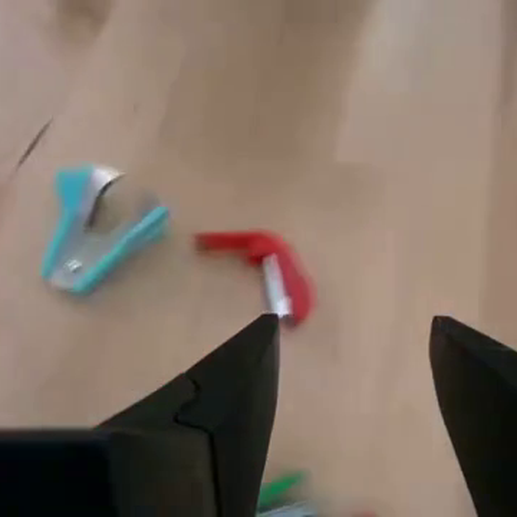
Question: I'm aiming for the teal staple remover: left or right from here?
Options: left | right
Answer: left

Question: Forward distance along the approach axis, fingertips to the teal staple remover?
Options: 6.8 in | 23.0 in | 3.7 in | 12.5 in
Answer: 3.7 in

